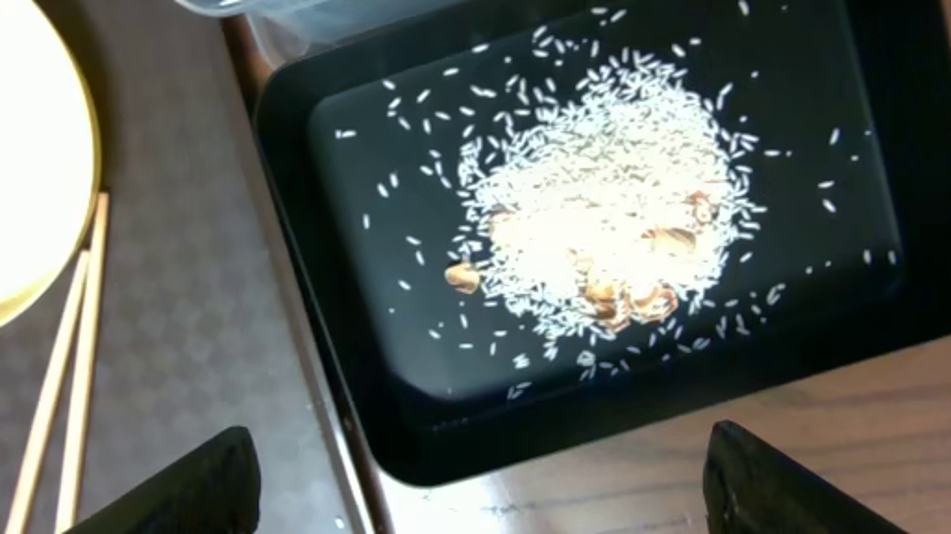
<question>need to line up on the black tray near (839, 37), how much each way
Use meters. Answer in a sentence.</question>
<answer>The gripper is lined up with the black tray once it moves 0.166 m to the right and 0.050 m up.</answer>
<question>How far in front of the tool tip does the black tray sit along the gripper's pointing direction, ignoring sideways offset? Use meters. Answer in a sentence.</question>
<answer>Along the gripper's pointing direction, the black tray lies ahead of the fingertips by 0.216 m.</answer>
